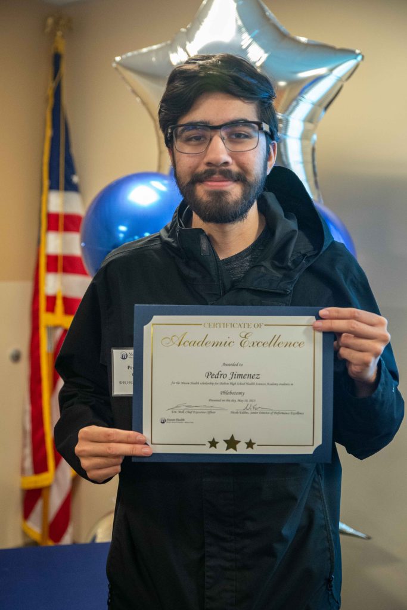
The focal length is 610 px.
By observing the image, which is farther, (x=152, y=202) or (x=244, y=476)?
(x=152, y=202)

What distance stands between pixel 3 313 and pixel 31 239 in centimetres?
40

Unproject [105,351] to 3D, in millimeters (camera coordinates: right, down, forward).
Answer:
(-173, 82, 1077)

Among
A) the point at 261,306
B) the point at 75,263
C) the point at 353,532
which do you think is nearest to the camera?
the point at 261,306

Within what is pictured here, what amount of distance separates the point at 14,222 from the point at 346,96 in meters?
1.57

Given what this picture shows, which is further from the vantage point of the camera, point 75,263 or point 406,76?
point 75,263

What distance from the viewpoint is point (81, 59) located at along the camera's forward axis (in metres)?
2.95

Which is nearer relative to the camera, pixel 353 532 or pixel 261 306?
pixel 261 306

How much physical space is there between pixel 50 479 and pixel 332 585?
2.01 meters

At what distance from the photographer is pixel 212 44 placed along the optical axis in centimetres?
182

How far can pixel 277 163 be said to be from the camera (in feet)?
6.15

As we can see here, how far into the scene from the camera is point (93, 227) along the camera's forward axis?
1889 mm

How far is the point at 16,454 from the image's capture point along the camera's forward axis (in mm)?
2854

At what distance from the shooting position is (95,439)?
981 millimetres

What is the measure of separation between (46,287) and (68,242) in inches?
9.0

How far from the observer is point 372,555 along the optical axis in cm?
229

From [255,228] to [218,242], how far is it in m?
0.08

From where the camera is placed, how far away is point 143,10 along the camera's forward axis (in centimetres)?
276

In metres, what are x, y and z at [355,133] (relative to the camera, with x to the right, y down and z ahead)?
(0.58, -0.65, 2.34)

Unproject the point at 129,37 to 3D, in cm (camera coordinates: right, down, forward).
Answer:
(-34, -122, 280)

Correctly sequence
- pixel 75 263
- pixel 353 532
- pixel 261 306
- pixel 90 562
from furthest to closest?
pixel 75 263 > pixel 353 532 > pixel 90 562 > pixel 261 306

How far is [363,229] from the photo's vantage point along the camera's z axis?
90.6 inches

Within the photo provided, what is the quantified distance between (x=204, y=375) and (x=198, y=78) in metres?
0.51
